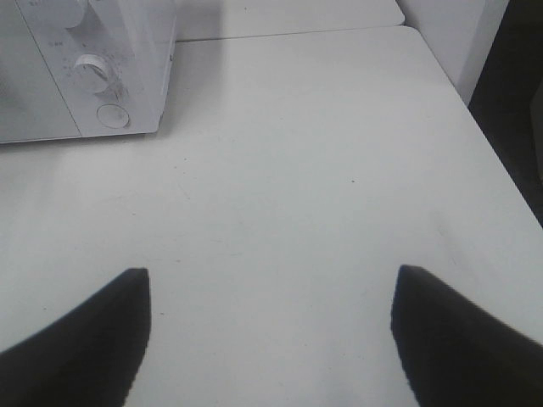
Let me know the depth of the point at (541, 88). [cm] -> 154.1 centimetres
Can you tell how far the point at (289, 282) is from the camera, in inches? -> 15.9 inches
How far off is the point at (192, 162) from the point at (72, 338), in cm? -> 44.3 centimetres
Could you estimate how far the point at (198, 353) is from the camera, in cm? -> 36.2 centimetres
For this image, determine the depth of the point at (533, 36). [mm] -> 2008 millimetres
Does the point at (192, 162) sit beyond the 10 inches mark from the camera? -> Yes
